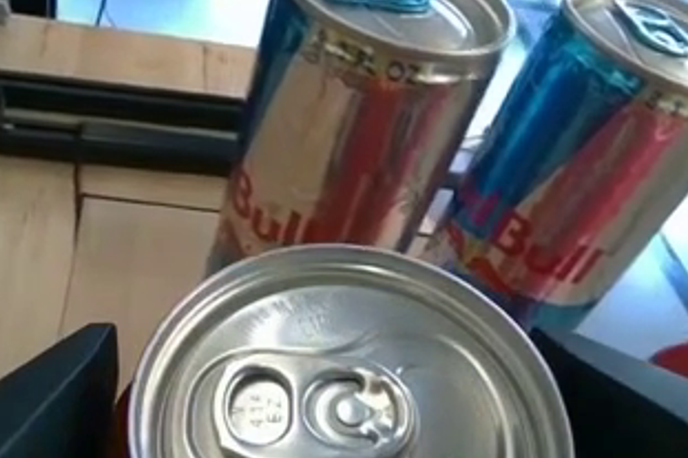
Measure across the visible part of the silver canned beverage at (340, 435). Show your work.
Actual size ≈ 5.2 cm
Opposite edges: (129, 434), (569, 438)
Apparent size = √((569 − 129)² + (438 − 434)²) = 440 px
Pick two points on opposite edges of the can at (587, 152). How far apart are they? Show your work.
Actual size ≈ 4.8 cm
Opposite edges: (505, 101), (676, 207)
Apparent size = √((676 − 505)² + (207 − 101)²) = 201 px
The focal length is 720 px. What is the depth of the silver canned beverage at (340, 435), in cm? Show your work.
Depth = focal length × actual size / apparent size = 720 × 5.2 / 440 = 8.5 cm
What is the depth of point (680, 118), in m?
0.16
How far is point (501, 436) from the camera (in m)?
0.09
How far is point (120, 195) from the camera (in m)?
0.49
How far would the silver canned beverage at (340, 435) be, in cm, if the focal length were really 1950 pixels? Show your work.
Depth = focal length × actual size / apparent size = 1950 × 5.2 / 440 = 23.0 cm
